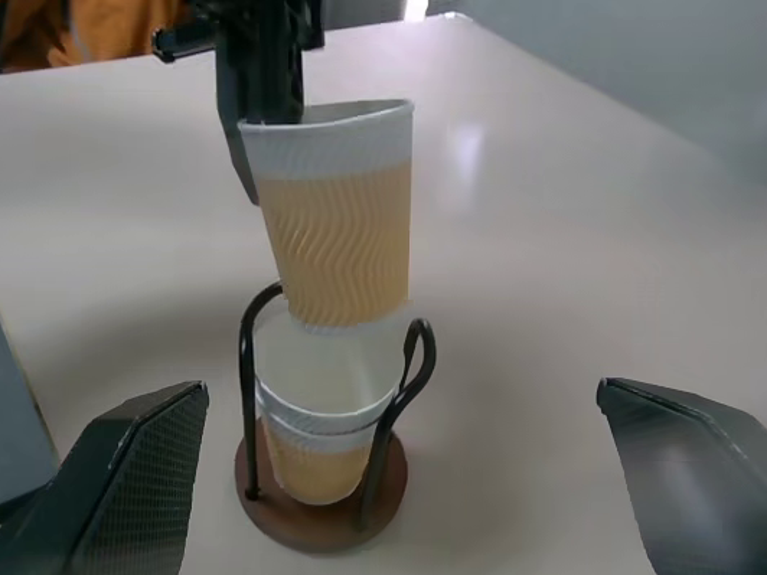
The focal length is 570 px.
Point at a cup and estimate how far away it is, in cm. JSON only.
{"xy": [333, 172], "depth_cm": 19.0}
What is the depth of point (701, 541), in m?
0.07
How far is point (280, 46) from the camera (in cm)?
22.1
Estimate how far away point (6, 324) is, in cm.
40.1
